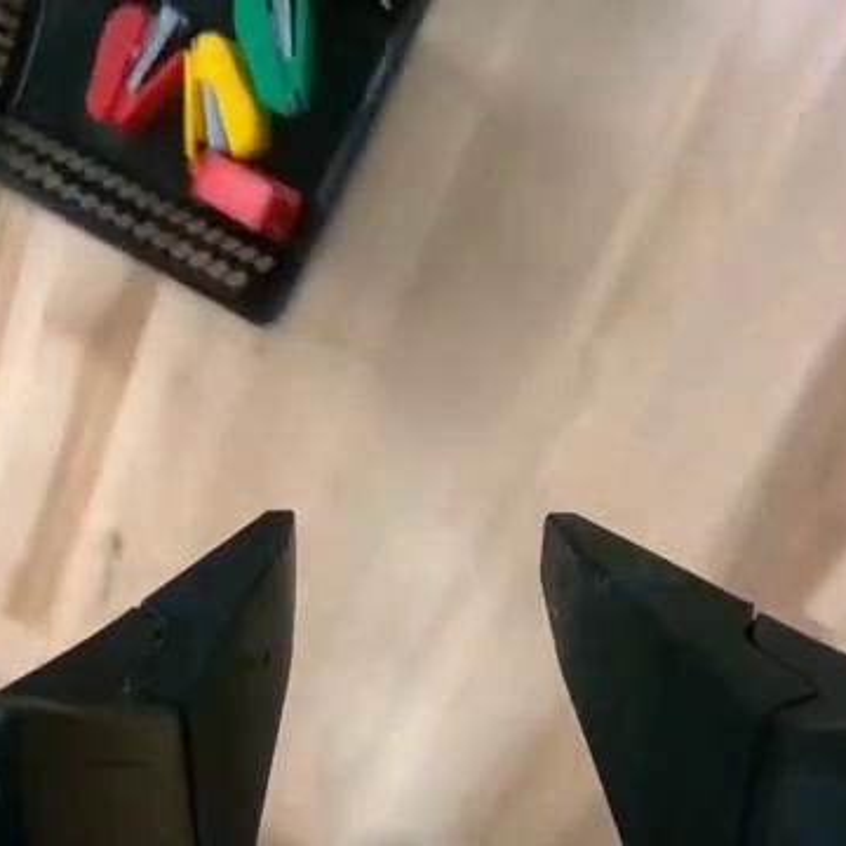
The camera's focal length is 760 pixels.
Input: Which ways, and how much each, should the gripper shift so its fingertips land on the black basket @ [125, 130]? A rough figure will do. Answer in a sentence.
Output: To land the fingertips on the black basket @ [125, 130], translate the gripper 9 cm to the left, 6 cm up and 19 cm forward.
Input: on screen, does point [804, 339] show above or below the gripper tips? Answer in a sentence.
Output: Point [804, 339] appears above the gripper tips in the frame.
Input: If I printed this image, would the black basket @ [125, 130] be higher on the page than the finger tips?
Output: Yes.
